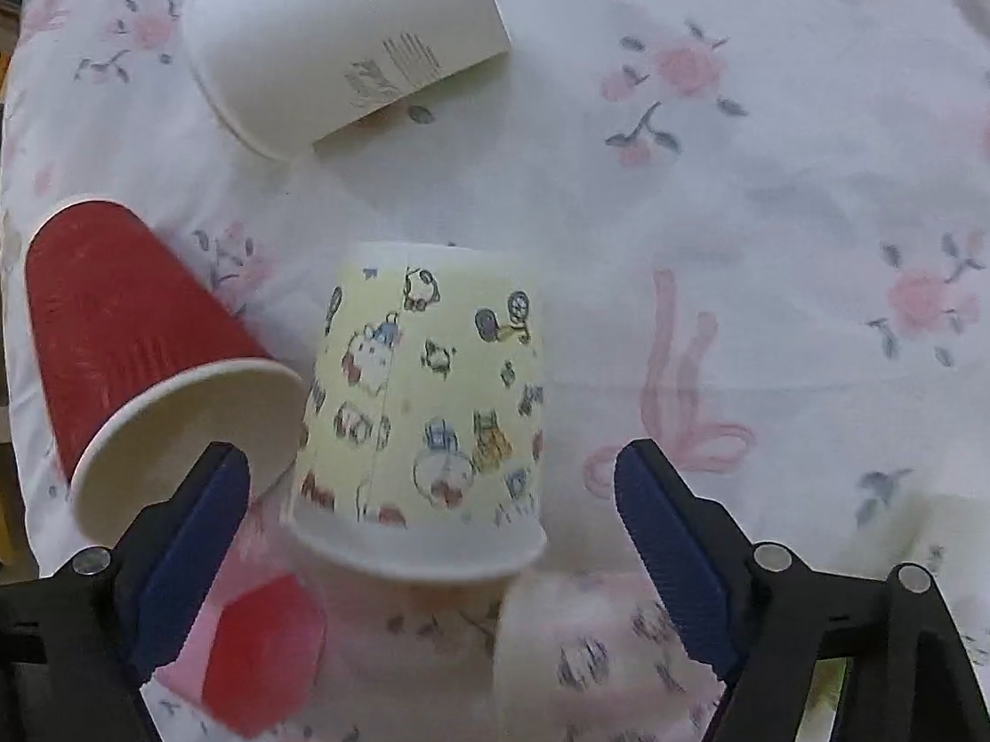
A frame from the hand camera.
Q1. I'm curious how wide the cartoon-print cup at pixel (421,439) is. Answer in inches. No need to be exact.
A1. Looks like 2 inches.

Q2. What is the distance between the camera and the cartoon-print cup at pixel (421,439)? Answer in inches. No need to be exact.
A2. The cartoon-print cup at pixel (421,439) sits about 4 inches away.

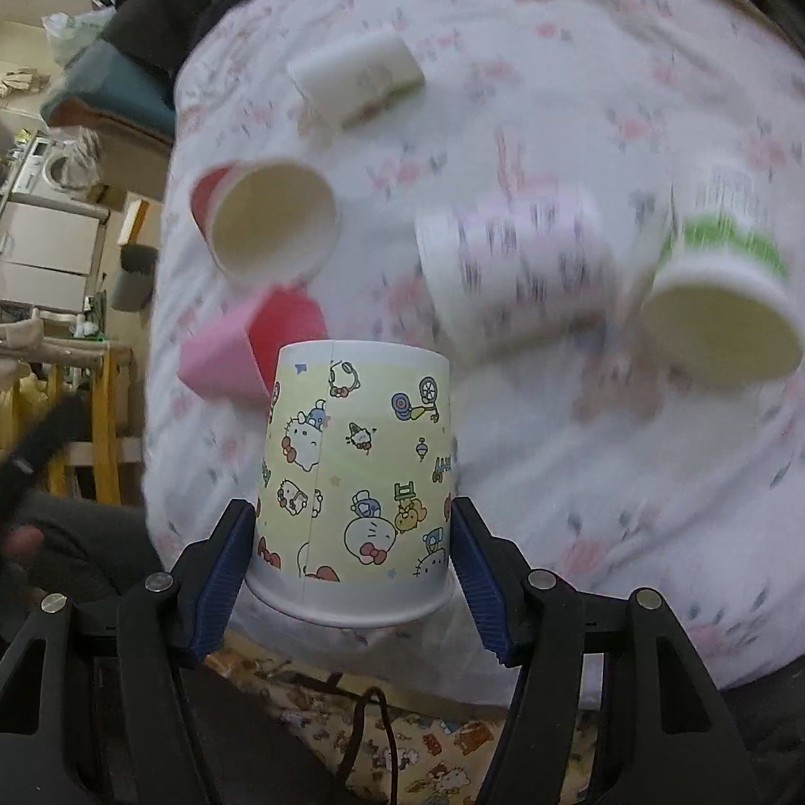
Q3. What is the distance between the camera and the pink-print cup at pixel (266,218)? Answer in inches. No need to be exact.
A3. The pink-print cup at pixel (266,218) sits about 9 inches away.

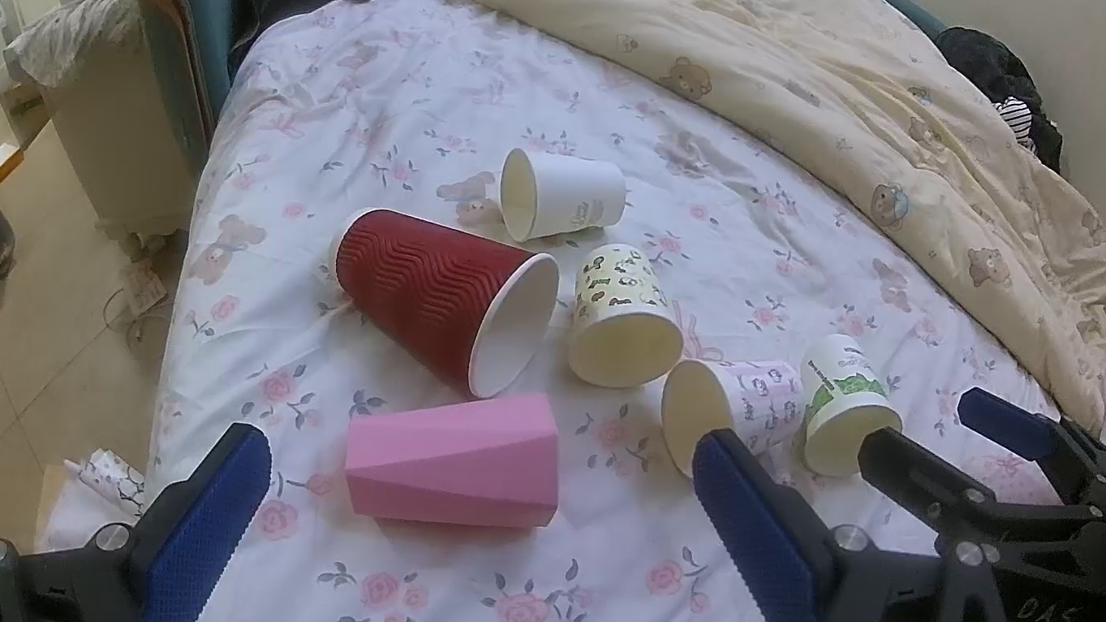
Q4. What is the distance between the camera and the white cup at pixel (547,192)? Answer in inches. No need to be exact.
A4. The white cup at pixel (547,192) sits about 13 inches away.

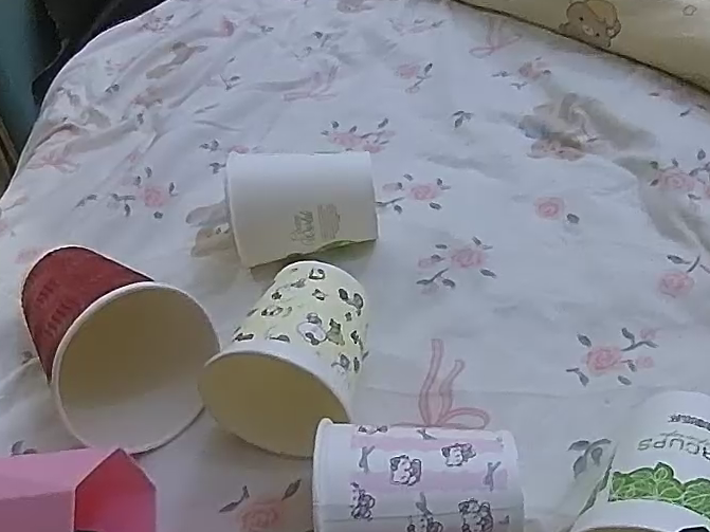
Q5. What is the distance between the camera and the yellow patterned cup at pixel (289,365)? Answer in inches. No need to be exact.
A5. The yellow patterned cup at pixel (289,365) sits about 10 inches away.

